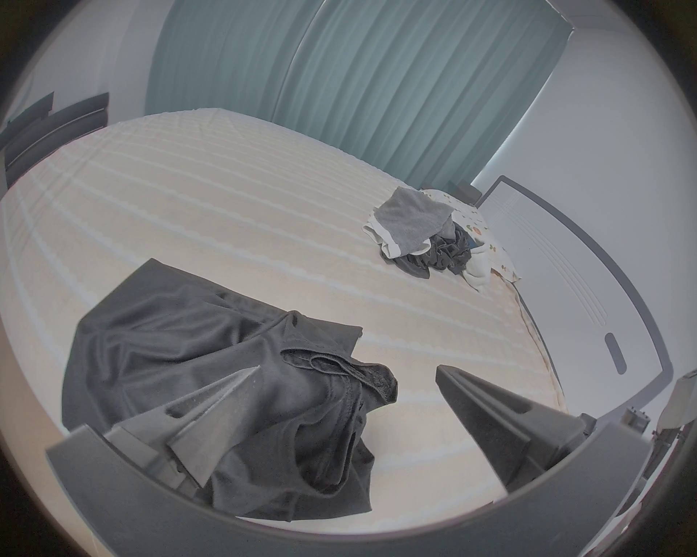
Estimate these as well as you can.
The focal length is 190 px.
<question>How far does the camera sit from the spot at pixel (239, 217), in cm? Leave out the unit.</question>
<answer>28.6</answer>
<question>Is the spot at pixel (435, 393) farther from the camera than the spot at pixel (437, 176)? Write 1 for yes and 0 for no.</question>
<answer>0</answer>
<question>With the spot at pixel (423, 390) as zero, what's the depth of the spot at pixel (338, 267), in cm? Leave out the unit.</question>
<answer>8.5</answer>
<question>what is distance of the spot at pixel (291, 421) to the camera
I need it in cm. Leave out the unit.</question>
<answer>12.4</answer>
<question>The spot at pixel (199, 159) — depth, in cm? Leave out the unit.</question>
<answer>35.0</answer>
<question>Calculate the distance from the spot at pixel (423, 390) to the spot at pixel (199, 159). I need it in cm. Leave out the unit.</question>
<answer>67.9</answer>
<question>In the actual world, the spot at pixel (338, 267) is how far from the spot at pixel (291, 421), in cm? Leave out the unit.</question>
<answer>23.2</answer>
